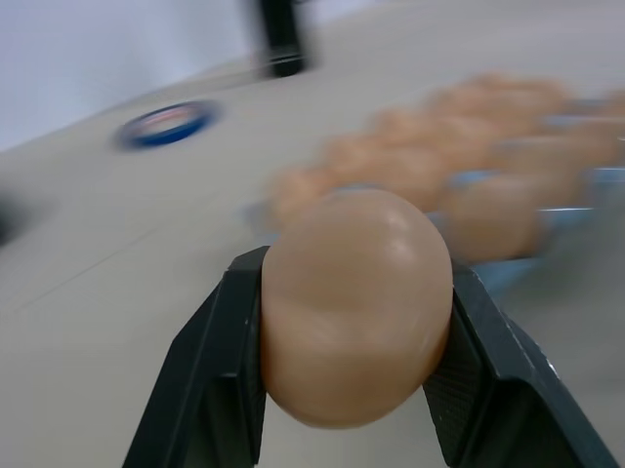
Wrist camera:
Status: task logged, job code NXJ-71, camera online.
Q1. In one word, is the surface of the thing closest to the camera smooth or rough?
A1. Smooth

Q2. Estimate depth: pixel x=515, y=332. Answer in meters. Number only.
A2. 0.063

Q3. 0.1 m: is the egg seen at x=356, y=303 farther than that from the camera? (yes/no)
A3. No.

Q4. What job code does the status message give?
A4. The job code is NXJ-71.

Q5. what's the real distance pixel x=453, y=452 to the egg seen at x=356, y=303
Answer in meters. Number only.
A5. 0.031

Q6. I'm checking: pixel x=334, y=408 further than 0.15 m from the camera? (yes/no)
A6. No.

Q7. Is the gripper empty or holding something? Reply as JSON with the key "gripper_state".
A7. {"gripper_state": "holding something"}

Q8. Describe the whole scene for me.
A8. A dark two-fingered gripper is holding a brown egg up close to the camera. Behind it, out of focus, more brown eggs sit in rows in a light blue holder on a pale surface. Further back there are a blue ring-shaped object and something black and upright.

